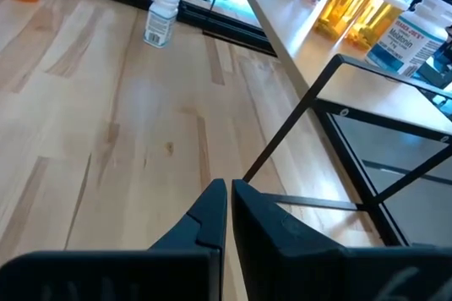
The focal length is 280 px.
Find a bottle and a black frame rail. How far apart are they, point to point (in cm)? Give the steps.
Bottle: at (163, 8), depth ≈ 42.8 cm
Black frame rail: at (392, 236), depth ≈ 33.7 cm
Difference across the image ≈ 44.0 cm
Depth difference = 42.8 - 33.7 = 9.1 cm
Total distance = sqrt(difference across the image^2 + depth difference^2) = sqrt(44.0^2 + 9.1^2) = 44.9 cm
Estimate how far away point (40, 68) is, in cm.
33.7
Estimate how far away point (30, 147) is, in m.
0.261
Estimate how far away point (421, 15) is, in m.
0.284
